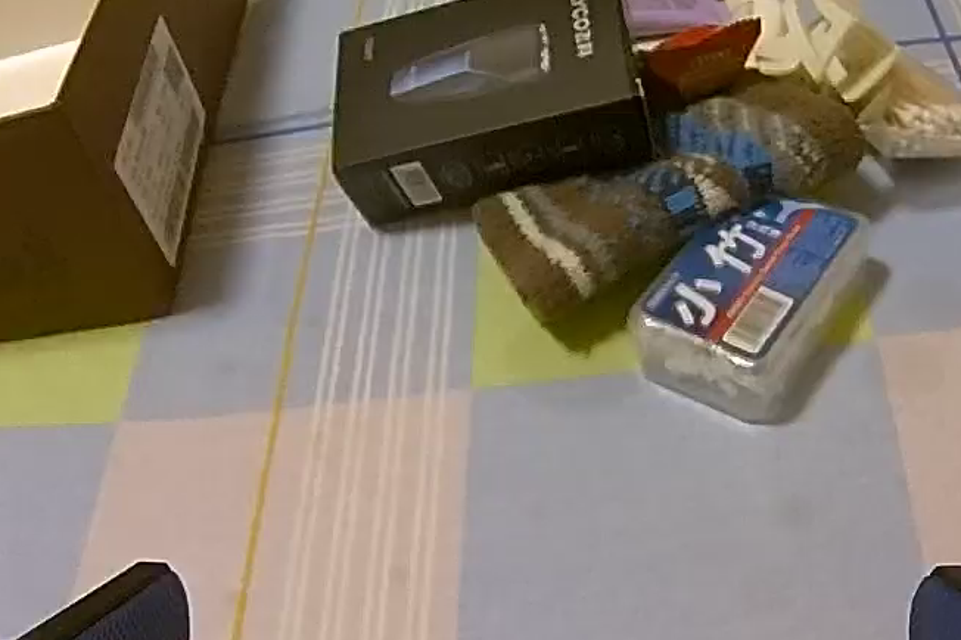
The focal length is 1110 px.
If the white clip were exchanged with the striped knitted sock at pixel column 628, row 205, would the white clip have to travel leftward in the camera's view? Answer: yes
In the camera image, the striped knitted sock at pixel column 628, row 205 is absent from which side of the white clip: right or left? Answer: right
